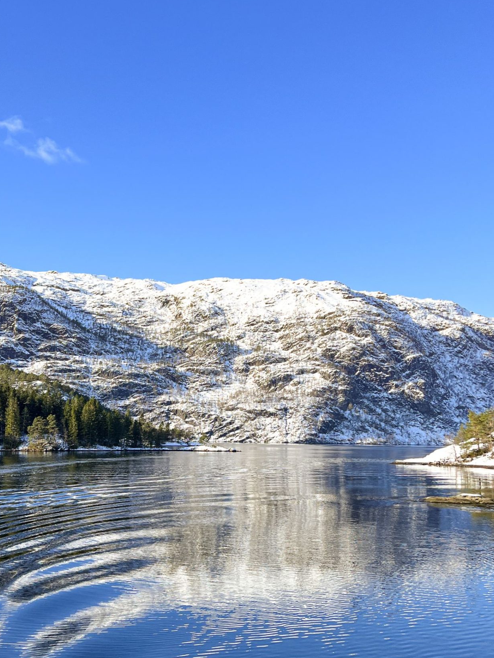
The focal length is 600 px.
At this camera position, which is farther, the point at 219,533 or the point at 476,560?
the point at 219,533

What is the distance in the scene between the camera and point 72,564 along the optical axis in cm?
3420

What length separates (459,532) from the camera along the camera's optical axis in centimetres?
5128

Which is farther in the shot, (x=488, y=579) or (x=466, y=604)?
(x=488, y=579)

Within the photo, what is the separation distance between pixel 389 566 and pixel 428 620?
38.0 feet

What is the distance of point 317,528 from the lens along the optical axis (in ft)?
174

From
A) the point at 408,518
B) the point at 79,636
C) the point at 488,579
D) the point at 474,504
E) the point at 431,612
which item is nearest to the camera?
the point at 79,636

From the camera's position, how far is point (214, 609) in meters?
26.5

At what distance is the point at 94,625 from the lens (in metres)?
23.2

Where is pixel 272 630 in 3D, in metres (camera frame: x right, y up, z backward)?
(1.01, -12.29, -23.67)

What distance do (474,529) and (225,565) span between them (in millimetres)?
27488

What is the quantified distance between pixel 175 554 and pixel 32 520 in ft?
57.7

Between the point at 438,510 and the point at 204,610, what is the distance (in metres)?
46.4

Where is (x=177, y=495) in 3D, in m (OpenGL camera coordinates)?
(-9.26, -22.52, -77.42)

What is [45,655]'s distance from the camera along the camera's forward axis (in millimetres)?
19514

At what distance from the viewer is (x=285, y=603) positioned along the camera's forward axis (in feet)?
90.9

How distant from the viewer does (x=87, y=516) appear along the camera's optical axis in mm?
53642

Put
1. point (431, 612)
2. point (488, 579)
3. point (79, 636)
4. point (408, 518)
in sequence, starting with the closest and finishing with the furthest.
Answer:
point (79, 636) < point (431, 612) < point (488, 579) < point (408, 518)

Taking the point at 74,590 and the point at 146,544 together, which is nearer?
the point at 74,590

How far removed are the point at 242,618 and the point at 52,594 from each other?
9357mm

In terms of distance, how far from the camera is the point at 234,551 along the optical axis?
4071 centimetres

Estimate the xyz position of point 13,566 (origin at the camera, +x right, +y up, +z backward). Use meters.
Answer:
(-13.38, -13.82, -32.57)

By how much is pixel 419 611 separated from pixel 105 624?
555 inches
